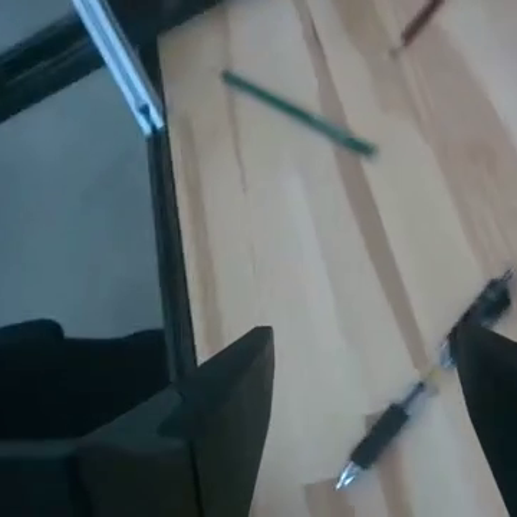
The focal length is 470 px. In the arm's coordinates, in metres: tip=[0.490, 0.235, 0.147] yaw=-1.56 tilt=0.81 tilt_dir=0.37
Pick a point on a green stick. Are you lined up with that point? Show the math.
Green stick: at (295, 112)
Going straight down, the gripper lands at: (444, 400)
Gap right in the picture: about -0.090 m
Gap up in the picture: about 0.209 m
Picture right, in the arm's axes = (cos(yaw), sin(yaw)) = (cos(-1.56), sin(-1.56)) = (0.011, -1.000)
Picture up, in the arm's axes = (-sin(yaw), cos(yaw)) = (1.000, 0.011)
Move = gap right * picture right + gap up * picture up = -0.090 * (0.011, -1.000) + 0.209 * (1.000, 0.011) = (0.208, 0.092) m
Target = tip + move = (0.490, 0.235) + (0.208, 0.092) = (0.698, 0.327) m
Distance to move = sqrt(0.208^2 + 0.092^2) = 0.227 m
Lined up (within 0.02 m)? 0.227 >= 0.02, so no
